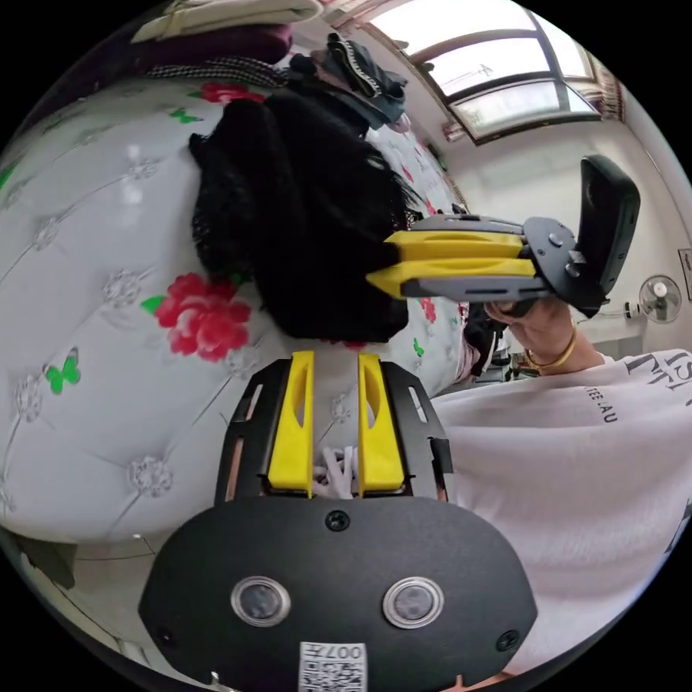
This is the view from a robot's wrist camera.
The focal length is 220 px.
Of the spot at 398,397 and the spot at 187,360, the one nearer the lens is the spot at 398,397.
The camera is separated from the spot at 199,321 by 16 cm.
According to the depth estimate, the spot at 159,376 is 13 cm from the camera.
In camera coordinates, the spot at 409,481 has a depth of 6 cm.
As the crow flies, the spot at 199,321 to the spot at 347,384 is 18 cm.
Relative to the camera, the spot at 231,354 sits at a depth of 18 cm.
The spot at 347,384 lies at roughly 26 cm from the camera.
